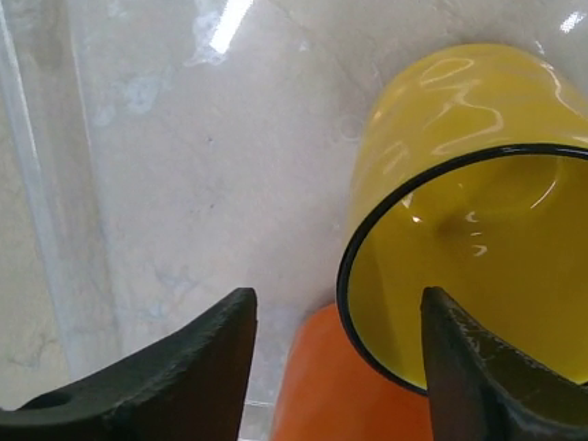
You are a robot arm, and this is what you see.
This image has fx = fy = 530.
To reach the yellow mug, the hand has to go right.
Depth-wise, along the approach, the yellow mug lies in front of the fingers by seven centimetres.
